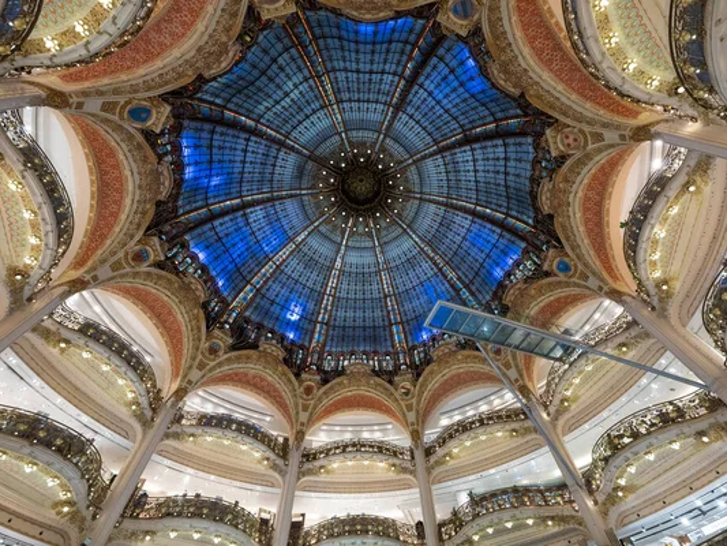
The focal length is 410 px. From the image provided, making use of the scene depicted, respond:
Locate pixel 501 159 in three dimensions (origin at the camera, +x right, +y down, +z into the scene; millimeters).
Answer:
(6877, -5674, 20544)

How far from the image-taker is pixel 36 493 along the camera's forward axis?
52.1ft

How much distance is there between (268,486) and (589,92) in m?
23.2

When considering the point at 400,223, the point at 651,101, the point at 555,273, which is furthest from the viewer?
the point at 400,223

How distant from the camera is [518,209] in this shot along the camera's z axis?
21248 millimetres

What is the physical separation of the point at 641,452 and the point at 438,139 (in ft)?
54.0

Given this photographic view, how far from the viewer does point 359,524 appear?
18.7 meters

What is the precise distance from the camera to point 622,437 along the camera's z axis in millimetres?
15259

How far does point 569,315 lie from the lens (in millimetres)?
21138

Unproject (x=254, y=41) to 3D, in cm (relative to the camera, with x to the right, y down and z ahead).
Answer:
(-414, -880, 1580)

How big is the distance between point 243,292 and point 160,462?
9471mm

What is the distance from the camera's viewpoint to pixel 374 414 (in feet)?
82.0

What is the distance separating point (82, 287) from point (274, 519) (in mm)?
13164

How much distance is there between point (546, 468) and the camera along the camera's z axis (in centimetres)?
2174

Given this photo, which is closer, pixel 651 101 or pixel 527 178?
pixel 651 101

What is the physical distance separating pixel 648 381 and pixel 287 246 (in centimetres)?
1949

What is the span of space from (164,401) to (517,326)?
16347 mm

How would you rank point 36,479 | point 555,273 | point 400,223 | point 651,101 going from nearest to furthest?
point 651,101
point 36,479
point 555,273
point 400,223

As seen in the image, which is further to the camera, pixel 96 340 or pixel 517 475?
pixel 517 475

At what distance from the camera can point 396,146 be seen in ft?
74.9

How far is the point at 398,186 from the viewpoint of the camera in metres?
23.8

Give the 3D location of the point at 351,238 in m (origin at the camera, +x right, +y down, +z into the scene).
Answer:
(-0.73, -2.10, 24.98)
